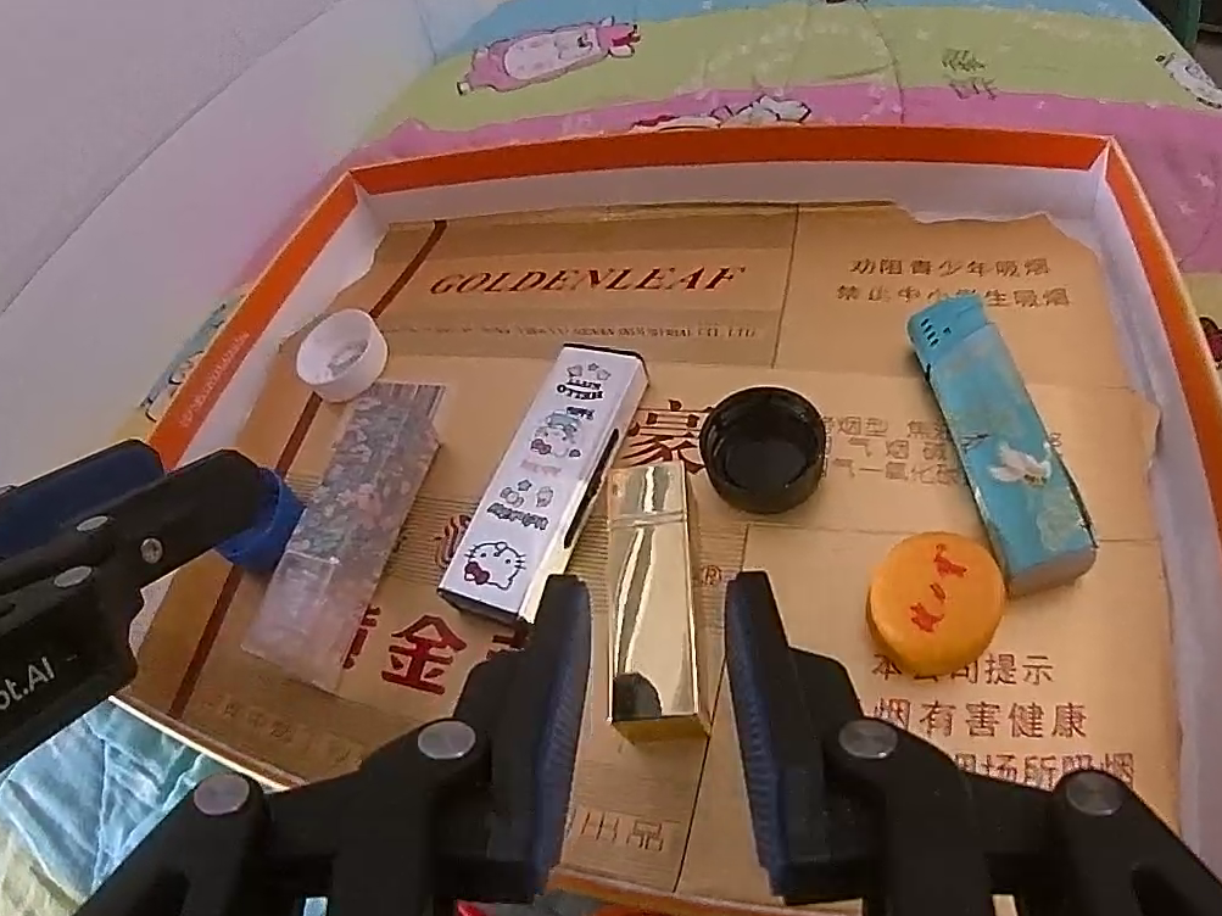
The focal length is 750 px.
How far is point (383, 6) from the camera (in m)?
0.44
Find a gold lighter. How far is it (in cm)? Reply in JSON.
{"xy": [654, 601], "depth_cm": 14.9}
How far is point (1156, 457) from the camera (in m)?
0.16
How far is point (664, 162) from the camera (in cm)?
26.1
